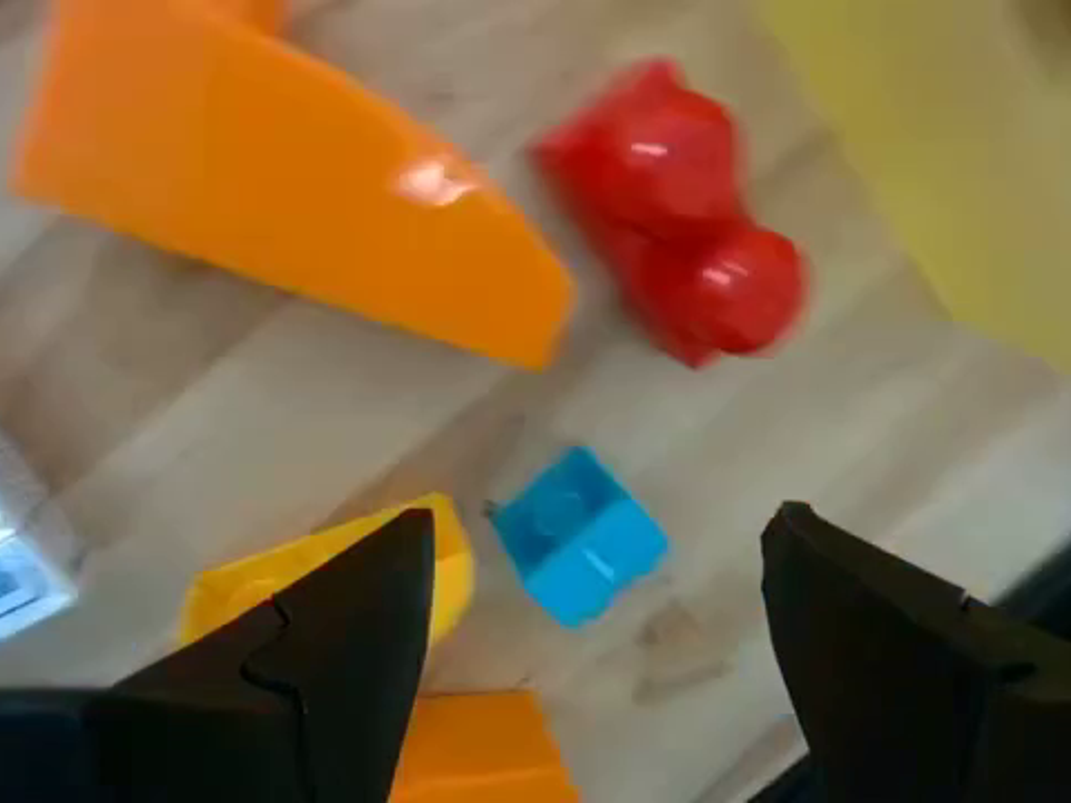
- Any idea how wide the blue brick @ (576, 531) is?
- 3.3 cm
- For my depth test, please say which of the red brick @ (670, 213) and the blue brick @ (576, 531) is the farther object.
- The blue brick
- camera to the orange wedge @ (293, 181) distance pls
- 12.2 cm
